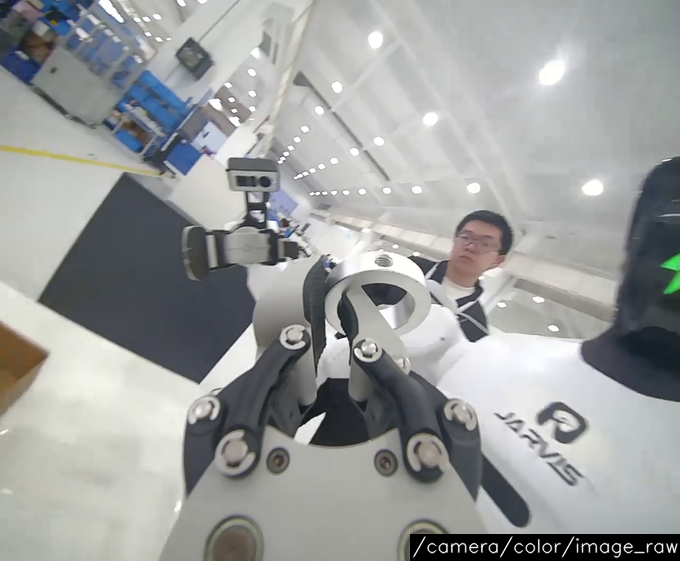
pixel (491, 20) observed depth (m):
2.87
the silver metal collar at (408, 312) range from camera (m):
0.13
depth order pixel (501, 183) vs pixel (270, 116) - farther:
pixel (270, 116)
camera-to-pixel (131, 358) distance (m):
0.52
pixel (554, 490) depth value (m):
0.17
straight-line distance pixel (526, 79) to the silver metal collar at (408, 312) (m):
4.88
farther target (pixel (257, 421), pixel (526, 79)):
pixel (526, 79)
